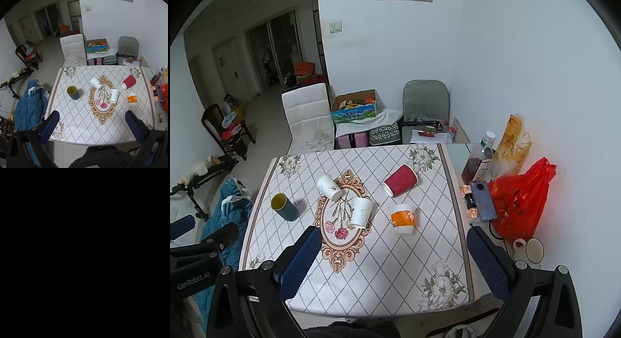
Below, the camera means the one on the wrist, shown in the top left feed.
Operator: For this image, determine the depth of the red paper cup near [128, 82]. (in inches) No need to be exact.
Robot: 21 inches.
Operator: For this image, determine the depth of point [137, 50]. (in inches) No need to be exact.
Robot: 42 inches.
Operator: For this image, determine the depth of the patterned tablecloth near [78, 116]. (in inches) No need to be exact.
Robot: 20 inches.
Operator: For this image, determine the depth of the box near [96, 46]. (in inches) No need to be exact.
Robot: 46 inches.
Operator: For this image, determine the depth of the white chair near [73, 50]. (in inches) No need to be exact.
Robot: 49 inches.
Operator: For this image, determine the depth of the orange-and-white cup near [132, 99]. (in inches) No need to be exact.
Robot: 18 inches.
